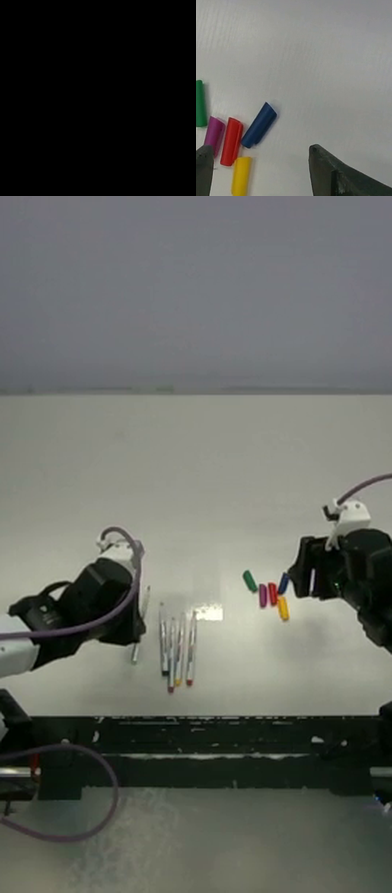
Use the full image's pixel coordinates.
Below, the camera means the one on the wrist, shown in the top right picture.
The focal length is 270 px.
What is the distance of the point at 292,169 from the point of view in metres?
0.222

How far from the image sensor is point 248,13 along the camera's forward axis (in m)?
0.245

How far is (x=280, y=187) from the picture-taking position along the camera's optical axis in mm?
220

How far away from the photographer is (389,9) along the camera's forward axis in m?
0.234

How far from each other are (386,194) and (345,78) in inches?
6.14

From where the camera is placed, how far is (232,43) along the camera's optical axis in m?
0.243

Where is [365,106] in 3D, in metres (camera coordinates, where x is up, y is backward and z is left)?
(-0.008, -0.224, -0.058)

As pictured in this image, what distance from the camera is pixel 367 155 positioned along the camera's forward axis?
218 millimetres

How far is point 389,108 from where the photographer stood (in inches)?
8.74

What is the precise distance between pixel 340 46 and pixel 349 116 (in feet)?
0.194

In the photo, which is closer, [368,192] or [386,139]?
[368,192]

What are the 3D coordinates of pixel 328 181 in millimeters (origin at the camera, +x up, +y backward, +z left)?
(-33, -104, -14)

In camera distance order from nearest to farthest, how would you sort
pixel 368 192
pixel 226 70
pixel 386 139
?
pixel 368 192 < pixel 386 139 < pixel 226 70

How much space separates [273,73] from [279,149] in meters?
0.067

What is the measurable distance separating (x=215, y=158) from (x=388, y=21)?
187 millimetres

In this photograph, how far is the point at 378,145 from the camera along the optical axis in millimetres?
218
